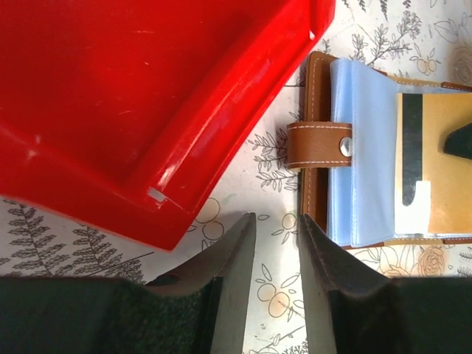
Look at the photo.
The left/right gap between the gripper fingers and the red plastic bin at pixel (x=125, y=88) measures 61 mm left.
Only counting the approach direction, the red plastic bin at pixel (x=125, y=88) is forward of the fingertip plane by 28 mm.
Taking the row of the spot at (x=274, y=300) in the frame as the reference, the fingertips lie above it.
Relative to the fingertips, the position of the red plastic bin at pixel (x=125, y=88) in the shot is higher.
